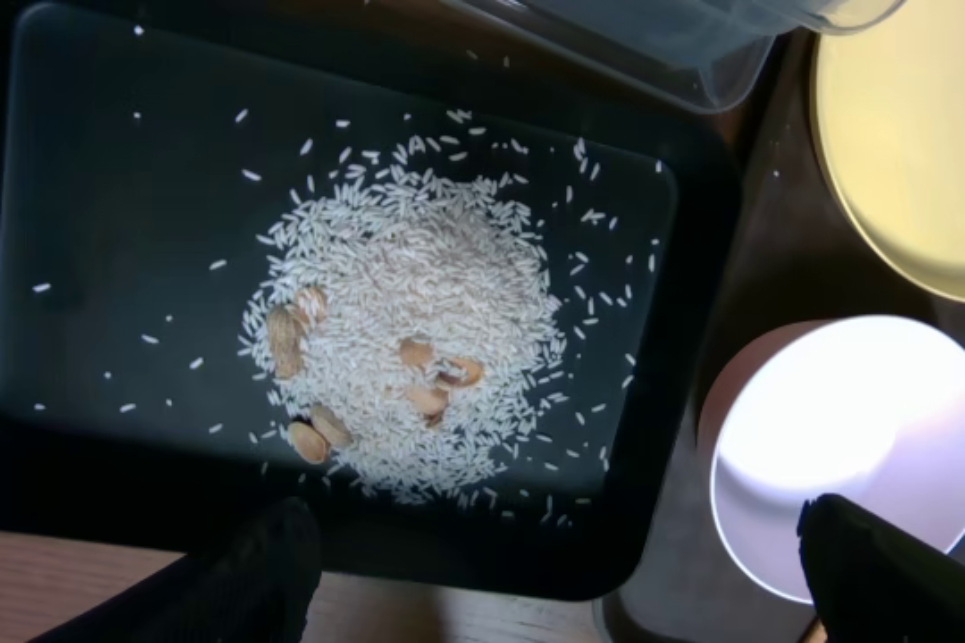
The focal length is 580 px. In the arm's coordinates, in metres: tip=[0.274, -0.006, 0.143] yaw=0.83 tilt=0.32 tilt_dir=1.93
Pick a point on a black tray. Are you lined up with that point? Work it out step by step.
Black tray: at (125, 204)
Where the gripper would land: (501, 344)
Error right in the image ≈ -0.140 m
Error up in the image ≈ 0.055 m
Image right, in the arm's axes = (cos(yaw), sin(yaw)) = (cos(0.83), sin(0.83)) = (0.675, 0.738)
Image up, in the arm's axes = (-sin(yaw), cos(yaw)) = (-0.738, 0.675)
Move = error right · image right + error up · image up = -0.140 · (0.675, 0.738) + 0.055 · (-0.738, 0.675) = (-0.135, -0.066) m
Target = tip + move = (0.274, -0.006) + (-0.135, -0.066) = (0.139, -0.072) m
Length of the move = √((-0.135)² + (-0.066)²) = 0.150 m
Lined up (within 0.02 m)? 0.150 ≥ 0.02, so no
